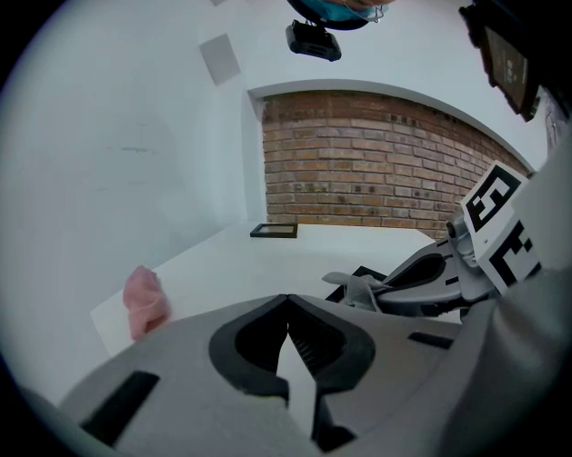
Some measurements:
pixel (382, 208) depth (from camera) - 669 millimetres.
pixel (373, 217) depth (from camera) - 695 millimetres.
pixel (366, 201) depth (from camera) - 679 millimetres.
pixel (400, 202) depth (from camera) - 634 millimetres.
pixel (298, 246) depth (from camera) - 363 millimetres.
